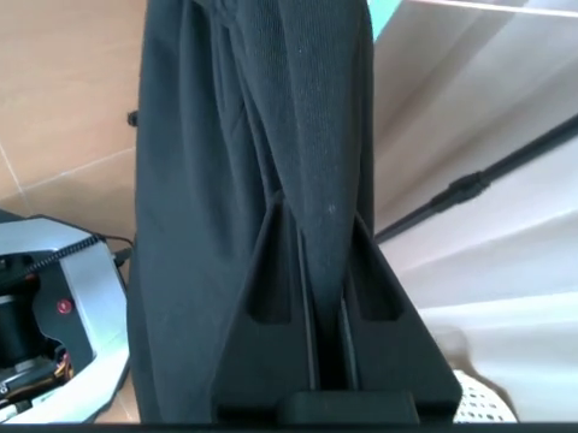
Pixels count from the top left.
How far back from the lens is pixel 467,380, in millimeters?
1019 millimeters.
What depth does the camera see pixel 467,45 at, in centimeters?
66.5 centimeters.
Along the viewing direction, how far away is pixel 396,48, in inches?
29.2 inches.
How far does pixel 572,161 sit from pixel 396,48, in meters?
0.363 meters.
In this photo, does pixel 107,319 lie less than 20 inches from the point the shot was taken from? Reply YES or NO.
NO.
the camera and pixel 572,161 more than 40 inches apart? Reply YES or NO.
NO.
